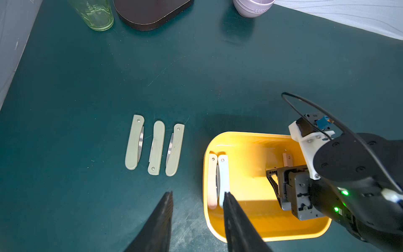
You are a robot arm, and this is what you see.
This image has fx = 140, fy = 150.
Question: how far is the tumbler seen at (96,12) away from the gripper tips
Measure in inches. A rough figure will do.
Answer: Roughly 15 inches.

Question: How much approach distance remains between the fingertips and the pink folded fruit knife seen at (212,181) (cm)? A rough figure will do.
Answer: Something like 14 centimetres.

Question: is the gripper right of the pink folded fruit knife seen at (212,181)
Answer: No

